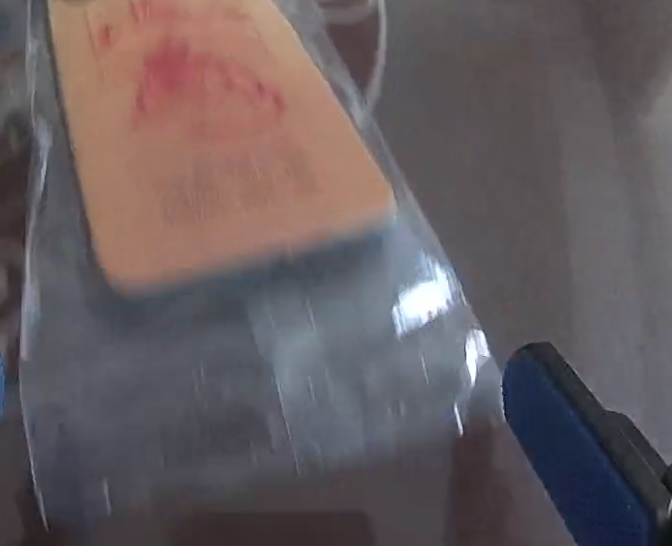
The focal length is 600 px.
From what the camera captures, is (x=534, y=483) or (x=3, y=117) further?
(x=3, y=117)

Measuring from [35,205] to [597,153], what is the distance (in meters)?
0.167

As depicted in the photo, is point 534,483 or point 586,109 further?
point 586,109

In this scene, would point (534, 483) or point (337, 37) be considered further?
point (337, 37)

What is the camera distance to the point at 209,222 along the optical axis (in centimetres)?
13.0

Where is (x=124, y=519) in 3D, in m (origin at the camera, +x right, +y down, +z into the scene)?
(-0.042, 0.054, 0.115)

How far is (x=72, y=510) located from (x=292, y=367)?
0.059 meters

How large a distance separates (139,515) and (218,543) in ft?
0.058

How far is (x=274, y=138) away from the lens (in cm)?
14.4

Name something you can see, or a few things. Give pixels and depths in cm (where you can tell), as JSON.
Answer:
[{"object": "dark round table", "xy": [579, 49], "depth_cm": 19.5}, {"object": "clear bag", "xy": [220, 98]}]

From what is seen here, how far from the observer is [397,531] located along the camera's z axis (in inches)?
4.70

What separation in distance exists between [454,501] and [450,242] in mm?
65

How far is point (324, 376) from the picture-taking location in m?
0.134

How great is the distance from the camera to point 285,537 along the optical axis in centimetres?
11.7

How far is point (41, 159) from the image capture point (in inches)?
6.04

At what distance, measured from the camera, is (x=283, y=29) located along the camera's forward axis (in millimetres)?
165

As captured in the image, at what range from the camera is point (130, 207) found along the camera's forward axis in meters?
0.130

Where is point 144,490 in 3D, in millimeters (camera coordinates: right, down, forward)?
(-39, 48, 118)
